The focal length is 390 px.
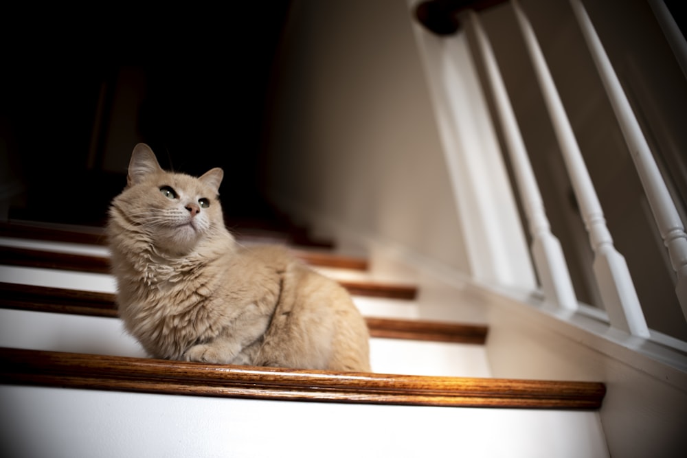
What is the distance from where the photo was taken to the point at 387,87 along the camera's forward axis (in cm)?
215

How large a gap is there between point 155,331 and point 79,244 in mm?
838

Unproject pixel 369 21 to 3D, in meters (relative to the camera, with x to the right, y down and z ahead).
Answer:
(0.16, -1.27, 2.41)

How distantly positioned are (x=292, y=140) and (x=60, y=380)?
12.1 feet

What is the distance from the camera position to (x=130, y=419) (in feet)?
2.19

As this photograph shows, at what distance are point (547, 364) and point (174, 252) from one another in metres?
0.94

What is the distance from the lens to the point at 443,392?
805 millimetres

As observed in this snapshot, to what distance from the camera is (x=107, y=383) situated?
2.21 ft

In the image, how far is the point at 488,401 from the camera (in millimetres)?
820

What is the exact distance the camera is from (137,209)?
0.78m

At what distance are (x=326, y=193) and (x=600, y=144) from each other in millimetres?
2045

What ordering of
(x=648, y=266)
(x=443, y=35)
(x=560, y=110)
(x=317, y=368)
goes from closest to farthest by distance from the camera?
1. (x=317, y=368)
2. (x=560, y=110)
3. (x=648, y=266)
4. (x=443, y=35)

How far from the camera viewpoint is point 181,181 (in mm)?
812

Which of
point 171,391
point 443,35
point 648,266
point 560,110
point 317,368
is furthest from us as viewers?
point 443,35

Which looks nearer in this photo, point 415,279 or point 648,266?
point 648,266

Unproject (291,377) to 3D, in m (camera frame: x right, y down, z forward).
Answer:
(-0.10, 0.28, 0.74)

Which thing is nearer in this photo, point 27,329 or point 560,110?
point 27,329

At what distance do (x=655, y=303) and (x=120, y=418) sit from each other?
1.46m

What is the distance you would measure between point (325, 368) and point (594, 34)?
1.02m

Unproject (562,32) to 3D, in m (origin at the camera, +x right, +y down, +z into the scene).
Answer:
(0.83, -0.74, 1.48)

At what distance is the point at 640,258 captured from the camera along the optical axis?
130cm

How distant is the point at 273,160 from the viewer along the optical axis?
4.48 m

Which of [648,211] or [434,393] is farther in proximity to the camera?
[648,211]
